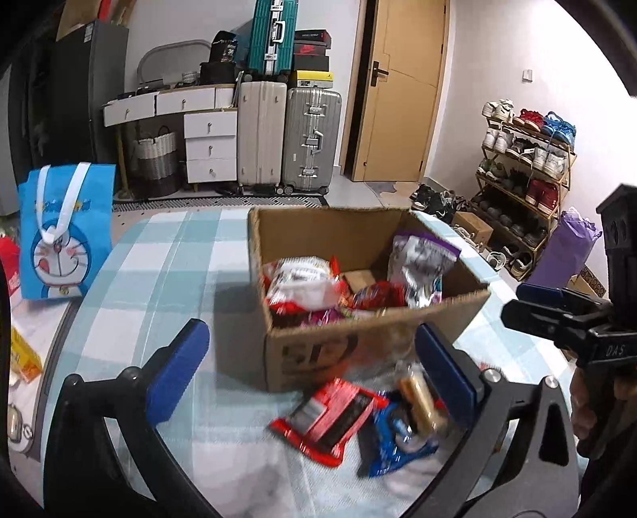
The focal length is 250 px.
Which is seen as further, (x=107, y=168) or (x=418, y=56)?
(x=418, y=56)

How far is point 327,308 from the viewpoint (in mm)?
255

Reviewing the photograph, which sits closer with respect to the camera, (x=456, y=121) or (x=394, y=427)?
(x=394, y=427)

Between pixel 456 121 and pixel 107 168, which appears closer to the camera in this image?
pixel 107 168

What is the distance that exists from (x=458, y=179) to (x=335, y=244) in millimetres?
2629

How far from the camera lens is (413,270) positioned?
0.28 metres

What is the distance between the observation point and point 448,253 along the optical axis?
0.825ft

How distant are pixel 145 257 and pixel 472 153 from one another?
9.200 ft

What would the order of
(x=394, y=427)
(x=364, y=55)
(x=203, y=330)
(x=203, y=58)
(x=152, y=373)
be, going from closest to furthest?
(x=152, y=373), (x=203, y=330), (x=394, y=427), (x=203, y=58), (x=364, y=55)

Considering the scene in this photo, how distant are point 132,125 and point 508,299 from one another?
9.388 feet

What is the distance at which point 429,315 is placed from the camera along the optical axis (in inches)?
8.38

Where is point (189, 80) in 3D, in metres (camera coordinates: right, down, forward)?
(-1.080, -1.499, 1.472)

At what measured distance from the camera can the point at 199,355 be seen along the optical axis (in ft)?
0.31

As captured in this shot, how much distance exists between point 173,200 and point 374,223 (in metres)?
2.04

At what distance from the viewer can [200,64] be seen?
1.39 metres

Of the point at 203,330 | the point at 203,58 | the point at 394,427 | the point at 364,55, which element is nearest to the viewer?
the point at 203,330

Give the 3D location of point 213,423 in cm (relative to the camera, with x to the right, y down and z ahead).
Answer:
(-11.4, 18.4, 21.2)

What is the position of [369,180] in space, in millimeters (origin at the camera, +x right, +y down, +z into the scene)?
(576, -881, 2655)

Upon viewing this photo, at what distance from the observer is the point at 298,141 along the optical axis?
1.85 metres

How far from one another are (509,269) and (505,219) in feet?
1.34

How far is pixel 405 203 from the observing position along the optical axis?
89.30 inches

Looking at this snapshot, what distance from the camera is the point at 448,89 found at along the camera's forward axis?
2.14m

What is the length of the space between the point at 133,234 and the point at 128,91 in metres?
2.14
